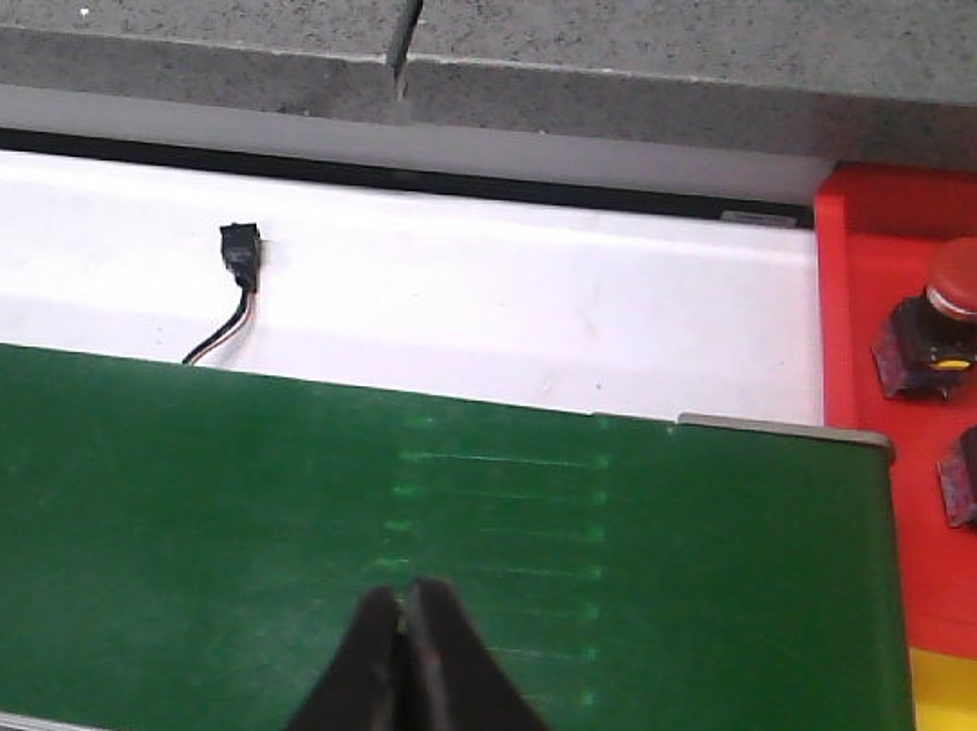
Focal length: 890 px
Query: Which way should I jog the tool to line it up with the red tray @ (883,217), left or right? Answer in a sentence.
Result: I'm going with right.
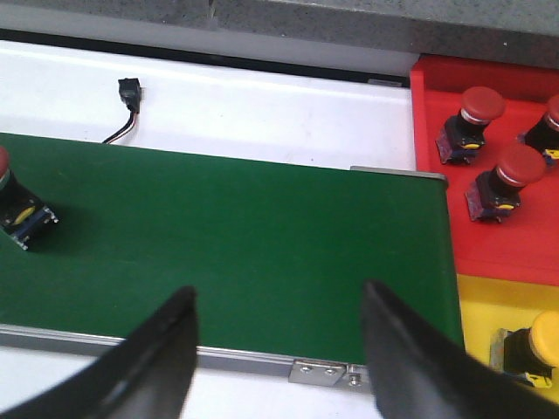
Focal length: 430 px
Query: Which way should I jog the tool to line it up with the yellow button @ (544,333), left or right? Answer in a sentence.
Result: I'm going with right.
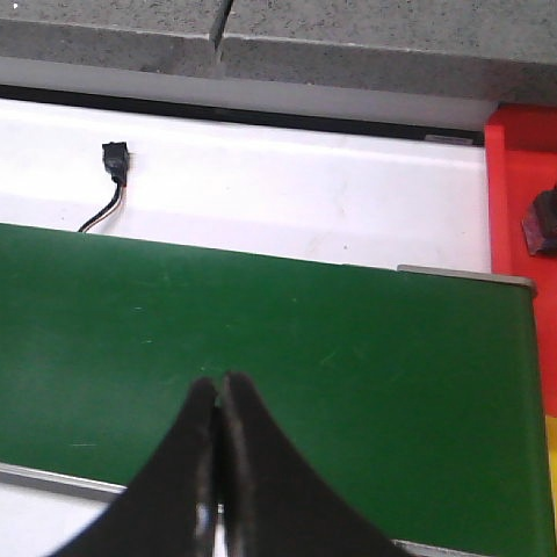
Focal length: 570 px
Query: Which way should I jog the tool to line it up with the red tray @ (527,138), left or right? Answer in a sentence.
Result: I'm going with right.
